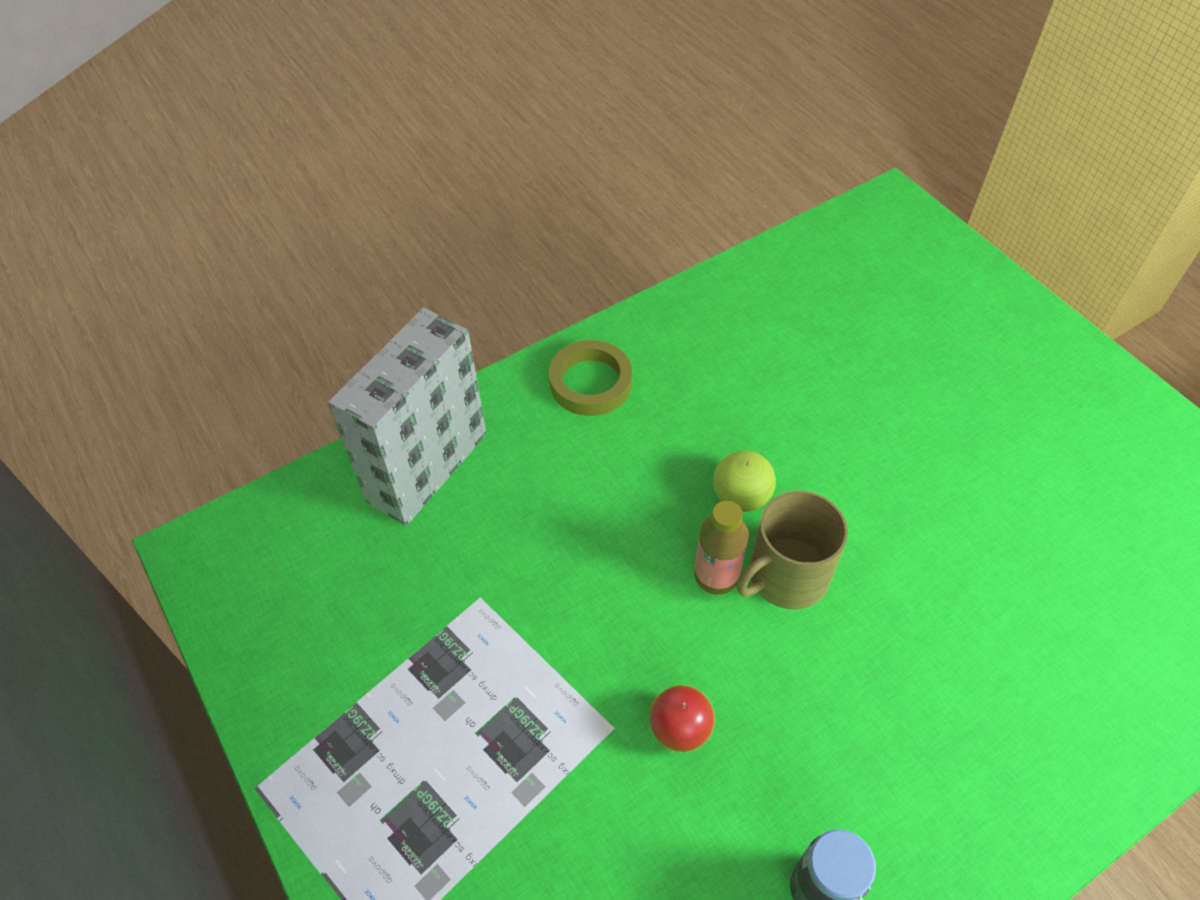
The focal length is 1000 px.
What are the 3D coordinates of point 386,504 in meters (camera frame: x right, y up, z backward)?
(-0.246, -0.063, -1.147)

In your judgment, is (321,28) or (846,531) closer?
(846,531)

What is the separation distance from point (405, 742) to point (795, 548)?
476 millimetres

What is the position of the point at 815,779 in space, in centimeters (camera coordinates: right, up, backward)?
(21.4, -32.8, -99.2)

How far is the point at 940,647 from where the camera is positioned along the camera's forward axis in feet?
3.51

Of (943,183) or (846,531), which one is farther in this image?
(943,183)

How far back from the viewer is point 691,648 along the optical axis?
1.07 m

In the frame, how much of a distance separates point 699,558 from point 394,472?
1.126 ft

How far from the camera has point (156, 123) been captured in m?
2.80

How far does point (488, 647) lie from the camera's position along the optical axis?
42.34 inches

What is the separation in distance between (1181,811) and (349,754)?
145.7 centimetres

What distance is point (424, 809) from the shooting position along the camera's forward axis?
3.209 feet

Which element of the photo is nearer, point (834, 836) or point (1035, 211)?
point (834, 836)

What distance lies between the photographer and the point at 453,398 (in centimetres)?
112.1

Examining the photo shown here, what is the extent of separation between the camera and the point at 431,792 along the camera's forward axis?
3.240ft

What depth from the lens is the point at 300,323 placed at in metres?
2.36

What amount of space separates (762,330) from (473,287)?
4.042 ft
